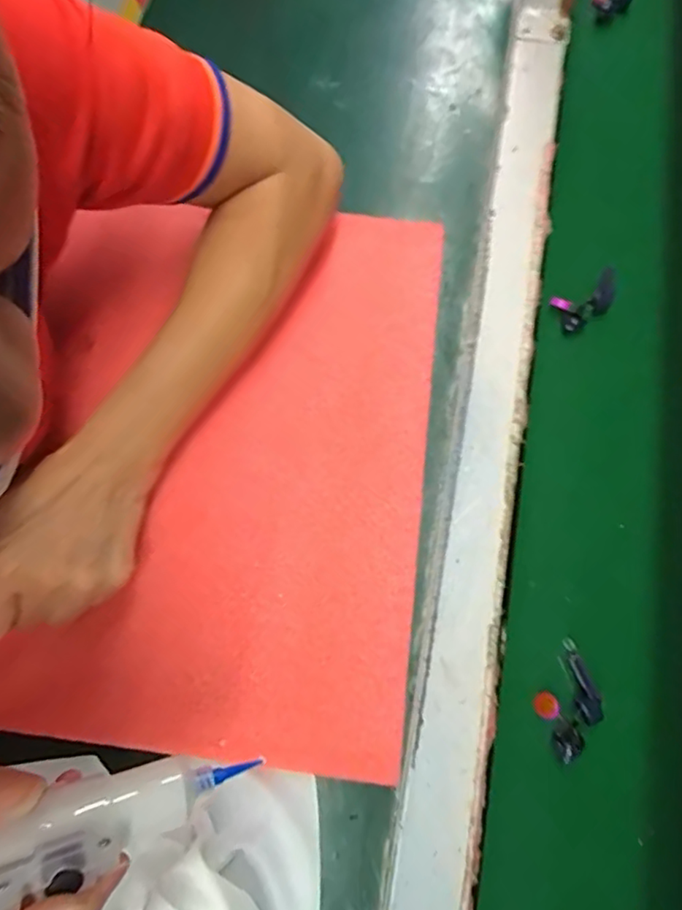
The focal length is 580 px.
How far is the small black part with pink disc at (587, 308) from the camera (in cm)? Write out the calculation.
Edge pixels: (549, 307), (614, 272)
Physical span: about 4.8 cm
Span in the image = sqrt((614 - 549)^2 + (307 - 272)^2) = 74 px
Distance from the camera = focal length * physical span / span in the image = 580 * 4.8 / 74 = 37.6 cm
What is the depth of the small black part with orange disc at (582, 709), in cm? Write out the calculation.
Edge pixels: (569, 638), (564, 764)
Physical span: about 6.7 cm
Span in the image = sqrt((569 - 564)^2 + (764 - 638)^2) = 126 px
Distance from the camera = focal length * physical span / span in the image = 580 * 6.7 / 126 = 30.8 cm
